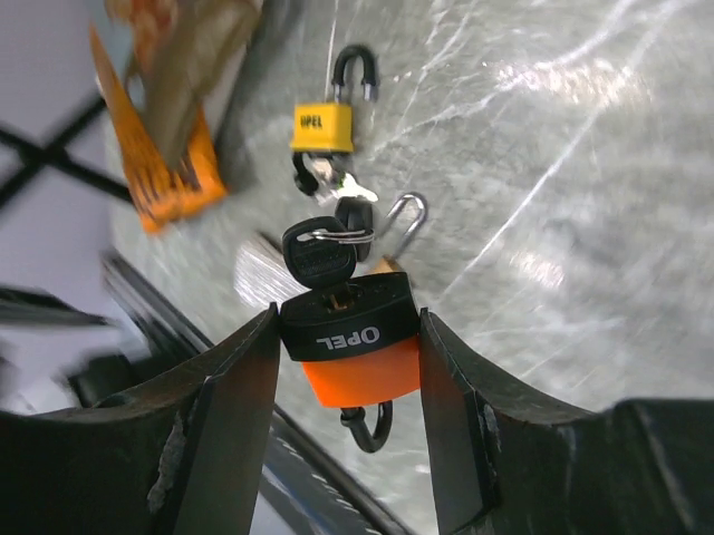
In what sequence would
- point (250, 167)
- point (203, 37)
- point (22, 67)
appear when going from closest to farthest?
point (203, 37) → point (250, 167) → point (22, 67)

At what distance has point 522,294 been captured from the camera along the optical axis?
0.27m

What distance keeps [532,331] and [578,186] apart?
0.09 metres

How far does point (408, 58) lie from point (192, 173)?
24.9 centimetres

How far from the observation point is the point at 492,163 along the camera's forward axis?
269 mm

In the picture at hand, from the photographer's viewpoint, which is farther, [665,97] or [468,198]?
[468,198]

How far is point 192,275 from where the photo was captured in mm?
585

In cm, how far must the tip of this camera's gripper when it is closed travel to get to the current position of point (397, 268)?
19.0

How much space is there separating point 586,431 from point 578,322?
0.24 m

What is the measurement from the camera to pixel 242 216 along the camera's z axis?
47.0 centimetres

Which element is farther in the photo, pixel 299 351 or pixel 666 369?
pixel 666 369

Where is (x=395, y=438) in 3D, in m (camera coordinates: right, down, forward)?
(0.026, 0.150, 0.378)

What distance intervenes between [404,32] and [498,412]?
0.29m

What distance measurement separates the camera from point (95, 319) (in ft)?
0.77

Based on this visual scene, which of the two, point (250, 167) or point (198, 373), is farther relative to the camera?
point (250, 167)

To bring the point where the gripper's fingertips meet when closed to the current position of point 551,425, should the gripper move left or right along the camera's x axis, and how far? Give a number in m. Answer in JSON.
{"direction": "right", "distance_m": 0.024}

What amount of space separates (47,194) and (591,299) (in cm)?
80.4

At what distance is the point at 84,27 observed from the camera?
65.3 cm

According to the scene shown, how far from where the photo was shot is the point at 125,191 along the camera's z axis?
21.07 inches

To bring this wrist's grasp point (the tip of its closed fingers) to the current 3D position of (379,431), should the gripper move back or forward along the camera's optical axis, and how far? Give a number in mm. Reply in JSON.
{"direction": "forward", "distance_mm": 29}

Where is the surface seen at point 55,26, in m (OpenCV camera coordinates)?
(-0.450, -0.347, 0.630)

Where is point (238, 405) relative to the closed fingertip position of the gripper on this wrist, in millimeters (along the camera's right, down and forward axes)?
(-22, 11, -57)

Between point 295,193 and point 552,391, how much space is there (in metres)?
0.27

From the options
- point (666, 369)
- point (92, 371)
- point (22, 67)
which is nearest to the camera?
point (666, 369)

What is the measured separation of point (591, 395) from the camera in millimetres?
256

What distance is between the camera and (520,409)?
0.07 m

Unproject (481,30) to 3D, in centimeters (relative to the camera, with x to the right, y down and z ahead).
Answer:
(6.8, -13.8, 25.6)
